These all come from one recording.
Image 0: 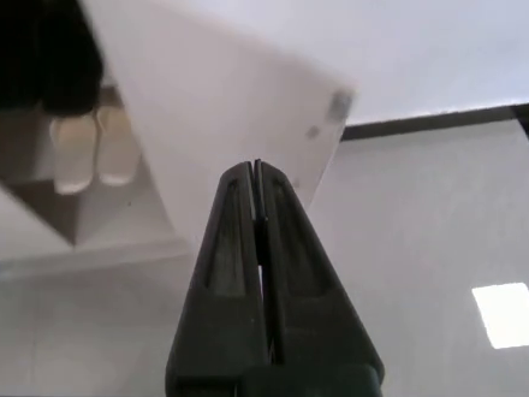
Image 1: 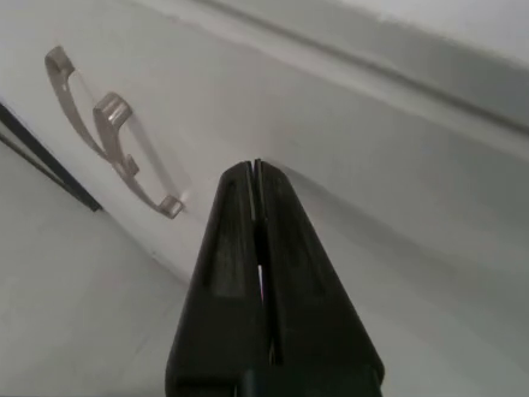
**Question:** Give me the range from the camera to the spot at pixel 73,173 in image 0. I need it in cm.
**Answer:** 67.8 cm

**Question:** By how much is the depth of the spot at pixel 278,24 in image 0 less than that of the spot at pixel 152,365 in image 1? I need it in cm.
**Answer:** 10.2 cm

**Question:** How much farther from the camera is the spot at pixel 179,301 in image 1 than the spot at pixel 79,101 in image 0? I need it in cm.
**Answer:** 26.4 cm

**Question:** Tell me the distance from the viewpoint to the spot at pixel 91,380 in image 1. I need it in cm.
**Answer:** 74.2 cm

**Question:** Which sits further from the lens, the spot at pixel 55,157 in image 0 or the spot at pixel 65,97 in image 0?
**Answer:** The spot at pixel 55,157 in image 0

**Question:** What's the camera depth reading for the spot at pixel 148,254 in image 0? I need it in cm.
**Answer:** 94.7 cm

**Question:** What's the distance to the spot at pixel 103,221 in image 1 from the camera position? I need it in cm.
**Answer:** 87.2 cm

